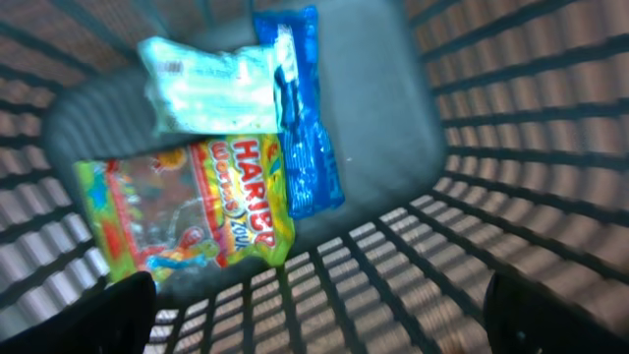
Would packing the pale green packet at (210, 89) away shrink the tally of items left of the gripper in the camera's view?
Yes
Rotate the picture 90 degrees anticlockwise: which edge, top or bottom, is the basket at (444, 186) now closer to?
Top
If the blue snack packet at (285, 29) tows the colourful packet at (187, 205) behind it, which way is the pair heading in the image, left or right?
Right
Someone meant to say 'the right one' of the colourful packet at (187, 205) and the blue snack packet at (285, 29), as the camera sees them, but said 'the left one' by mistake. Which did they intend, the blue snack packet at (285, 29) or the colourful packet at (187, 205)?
The blue snack packet
